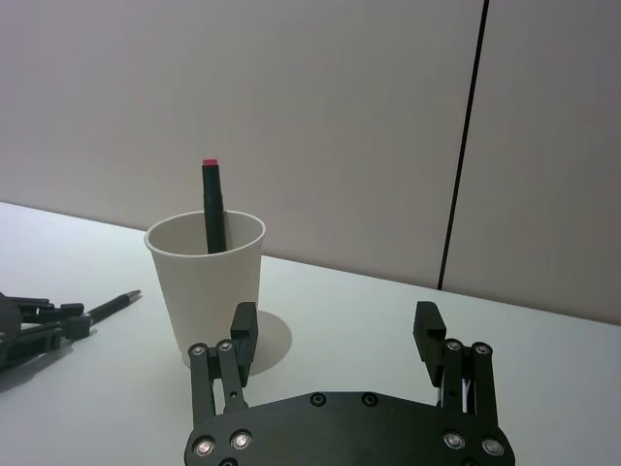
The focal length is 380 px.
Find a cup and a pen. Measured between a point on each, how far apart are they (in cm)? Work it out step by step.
Cup: at (204, 285), depth ≈ 26.0 cm
Pen: at (121, 301), depth ≈ 38.1 cm
Offset in the image plane ≈ 12.2 cm
Depth offset = 38.1 - 26.0 = 12.1 cm
Straight-line distance = √(offset in the image plane² + depth offset²) = √(12.2² + 12.1²) = 17.2 cm
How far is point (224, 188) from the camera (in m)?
0.49
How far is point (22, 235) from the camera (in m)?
0.54
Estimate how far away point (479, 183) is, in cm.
37.7
